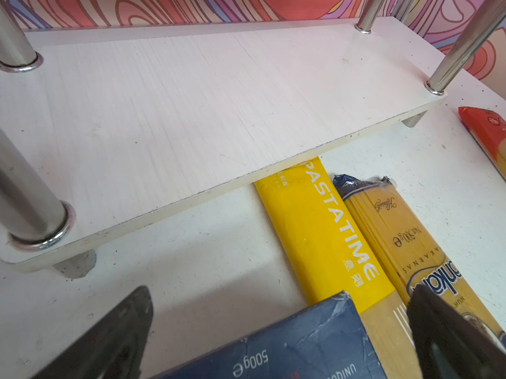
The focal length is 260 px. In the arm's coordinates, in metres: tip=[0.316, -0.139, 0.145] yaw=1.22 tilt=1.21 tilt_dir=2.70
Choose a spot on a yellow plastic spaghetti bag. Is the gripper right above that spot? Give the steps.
Yellow plastic spaghetti bag: at (334, 262)
Where the gripper would land: (249, 338)
Gap right in the image ≈ 0.078 m
Gap up in the image ≈ 0.061 m
Image right, in the arm's axes = (cos(yaw), sin(yaw)) = (cos(1.22), sin(1.22)) = (0.344, 0.939)
Image up, in the arm's axes = (-sin(yaw), cos(yaw)) = (-0.939, 0.344)
Move = gap right × image right + gap up × image up = 0.078 × (0.344, 0.939) + 0.061 × (-0.939, 0.344) = (-0.030, 0.094) m
New position = tip + move = (0.316, -0.139) + (-0.030, 0.094) = (0.286, -0.045) m
Distance to move = √((-0.030)² + 0.094²) = 0.099 m
Lined up (within 0.02 m)? 0.099 ≥ 0.02, so no
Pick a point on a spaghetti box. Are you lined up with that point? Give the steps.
Spaghetti box: at (313, 351)
Where the gripper would land: (249, 338)
Gap right in the image ≈ 0.037 m
Gap up in the image ≈ -0.005 m
Image right, in the arm's axes = (cos(yaw), sin(yaw)) = (cos(1.22), sin(1.22)) = (0.344, 0.939)
Image up, in the arm's axes = (-sin(yaw), cos(yaw)) = (-0.939, 0.344)
Move = gap right × image right + gap up × image up = 0.037 × (0.344, 0.939) + (-0.005) × (-0.939, 0.344) = (0.017, 0.033) m
New position = tip + move = (0.316, -0.139) + (0.017, 0.033) = (0.333, -0.106) m
Distance to move = √(0.017² + 0.033²) = 0.037 m
Lined up (within 0.02 m)? 0.037 ≥ 0.02, so no
